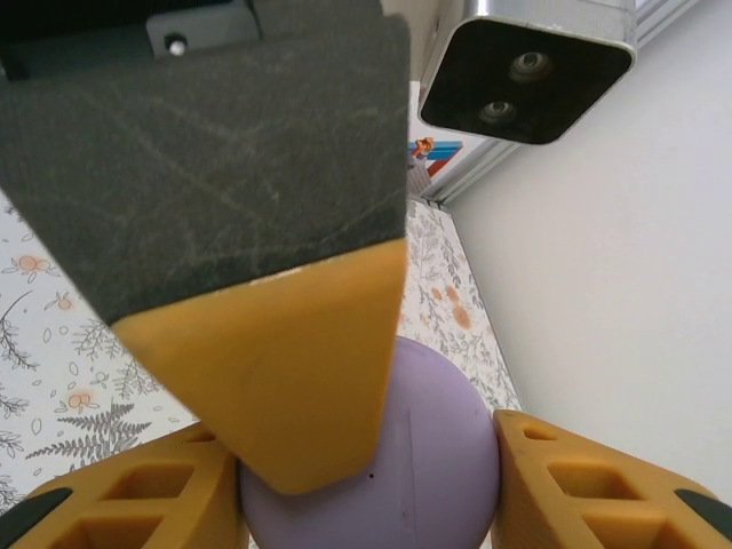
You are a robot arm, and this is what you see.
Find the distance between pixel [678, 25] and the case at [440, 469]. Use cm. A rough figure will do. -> 83 cm.
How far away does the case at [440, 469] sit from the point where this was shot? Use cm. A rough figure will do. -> 8 cm.
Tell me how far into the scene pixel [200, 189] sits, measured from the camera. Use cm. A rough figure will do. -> 4 cm.
